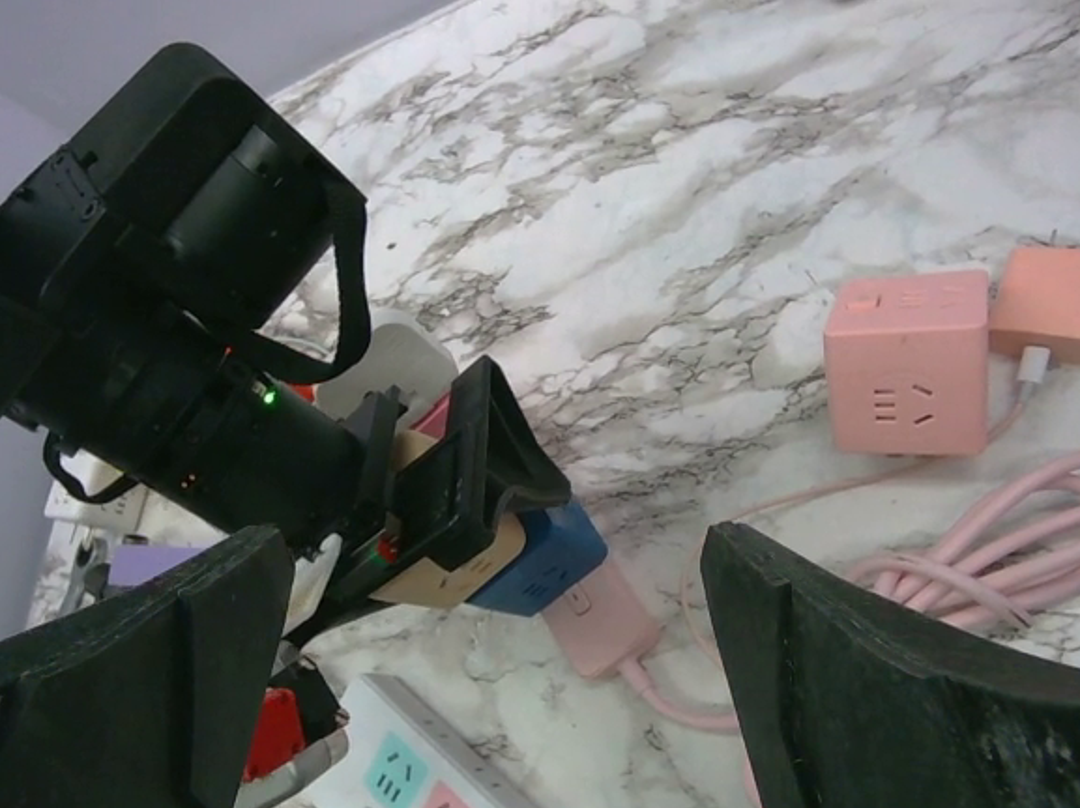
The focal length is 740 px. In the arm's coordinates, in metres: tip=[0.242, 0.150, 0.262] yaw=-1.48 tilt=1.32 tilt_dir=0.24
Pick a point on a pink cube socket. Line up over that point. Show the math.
Pink cube socket: at (904, 339)
Spot straight below the gripper: (786, 664)
Offset right in the image ~ 0.080 m
Offset up in the image ~ 0.110 m
Image right, in the arm's axes = (cos(yaw), sin(yaw)) = (cos(-1.48), sin(-1.48)) = (0.091, -0.996)
Image up, in the arm's axes = (-sin(yaw), cos(yaw)) = (0.996, 0.091)
Move = offset right * image right + offset up * image up = 0.080 * (0.091, -0.996) + 0.110 * (0.996, 0.091) = (0.117, -0.070) m
New position = tip + move = (0.242, 0.150) + (0.117, -0.070) = (0.359, 0.080) m
Length of the move = sqrt(0.117**2 + (-0.070)**2) = 0.136 m
Lined up before moving (within 0.02 m)? 0.136 >= 0.02, so no
